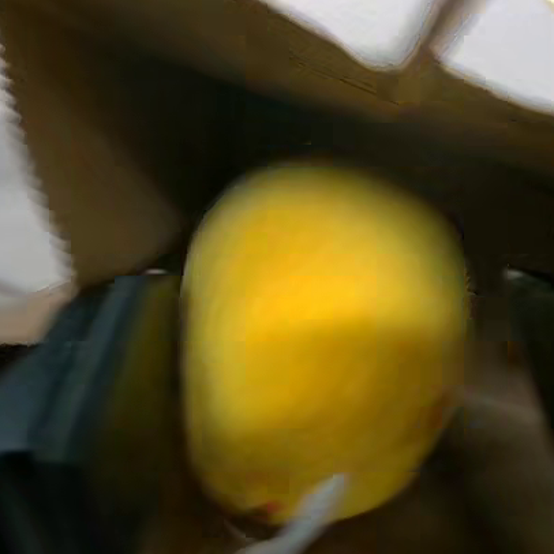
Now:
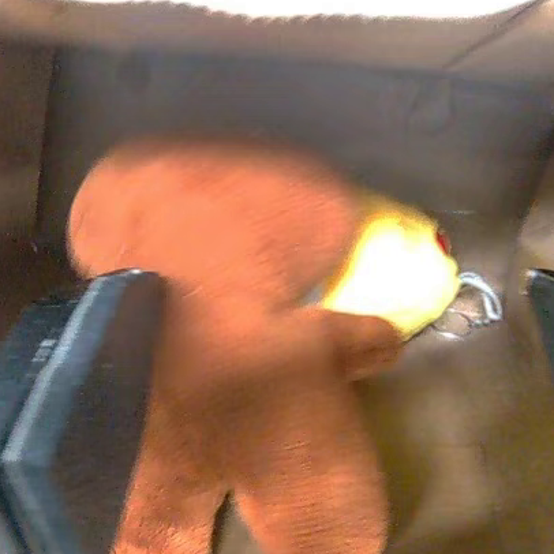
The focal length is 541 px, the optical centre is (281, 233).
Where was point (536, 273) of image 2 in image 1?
on the gripper
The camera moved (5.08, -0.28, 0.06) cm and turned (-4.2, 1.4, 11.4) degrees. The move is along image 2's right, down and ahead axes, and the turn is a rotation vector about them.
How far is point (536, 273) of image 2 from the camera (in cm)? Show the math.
In image 1: it moves with the camera, so can't triangulate
Depth by eye ~ 10.3 cm
